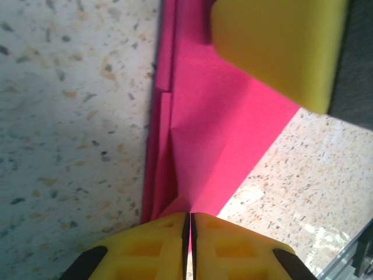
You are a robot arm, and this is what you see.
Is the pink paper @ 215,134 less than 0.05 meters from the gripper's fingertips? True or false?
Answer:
True
